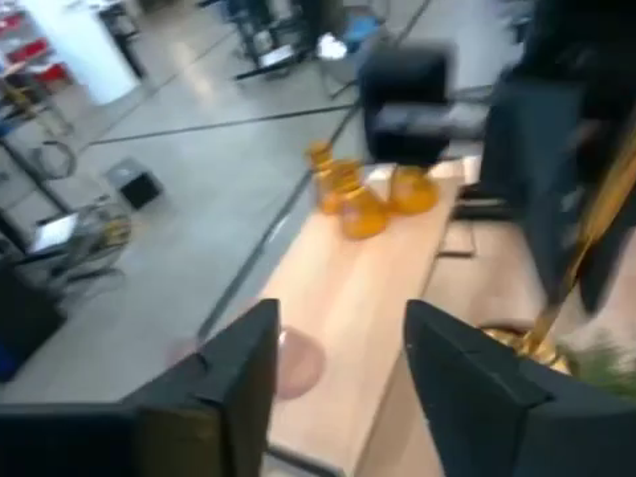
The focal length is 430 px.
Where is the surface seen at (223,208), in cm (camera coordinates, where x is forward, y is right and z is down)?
(275.2, -61.3, -19.2)

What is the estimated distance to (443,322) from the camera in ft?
0.30

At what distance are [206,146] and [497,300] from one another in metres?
3.36

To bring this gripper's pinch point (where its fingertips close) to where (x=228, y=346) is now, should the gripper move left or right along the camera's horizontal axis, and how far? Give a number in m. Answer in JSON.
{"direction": "left", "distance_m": 0.023}

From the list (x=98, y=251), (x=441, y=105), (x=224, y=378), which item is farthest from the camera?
(x=98, y=251)

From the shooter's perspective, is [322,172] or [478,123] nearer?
[478,123]

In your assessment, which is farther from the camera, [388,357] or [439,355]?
[388,357]

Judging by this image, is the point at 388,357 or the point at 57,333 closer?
the point at 388,357

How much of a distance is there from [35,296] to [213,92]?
298.3 cm

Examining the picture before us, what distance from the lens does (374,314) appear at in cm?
45.0

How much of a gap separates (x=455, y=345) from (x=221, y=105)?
4380 millimetres

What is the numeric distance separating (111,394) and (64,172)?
1.77 meters

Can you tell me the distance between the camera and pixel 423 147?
0.21 meters

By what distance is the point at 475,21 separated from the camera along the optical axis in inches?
130.58

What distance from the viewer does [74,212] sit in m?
3.11

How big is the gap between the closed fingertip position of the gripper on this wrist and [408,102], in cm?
11.8

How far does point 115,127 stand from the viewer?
485.5cm

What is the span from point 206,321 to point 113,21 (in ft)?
15.96

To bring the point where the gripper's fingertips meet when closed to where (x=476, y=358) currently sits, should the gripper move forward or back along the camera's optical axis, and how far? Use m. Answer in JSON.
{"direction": "back", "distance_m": 0.036}

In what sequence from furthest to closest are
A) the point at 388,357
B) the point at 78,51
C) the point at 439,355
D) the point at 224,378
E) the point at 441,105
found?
the point at 78,51
the point at 388,357
the point at 441,105
the point at 439,355
the point at 224,378

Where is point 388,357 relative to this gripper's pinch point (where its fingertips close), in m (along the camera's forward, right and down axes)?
(0.297, 0.060, 0.092)

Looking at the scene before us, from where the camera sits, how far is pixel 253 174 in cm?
294.5

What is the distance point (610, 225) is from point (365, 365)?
0.30 metres

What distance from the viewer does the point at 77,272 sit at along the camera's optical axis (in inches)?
108.85

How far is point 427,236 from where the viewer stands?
0.51 m

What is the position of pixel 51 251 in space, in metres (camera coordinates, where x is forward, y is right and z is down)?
(2.830, -1.810, 0.085)

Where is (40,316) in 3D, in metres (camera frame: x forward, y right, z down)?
(2.309, -1.540, 0.430)
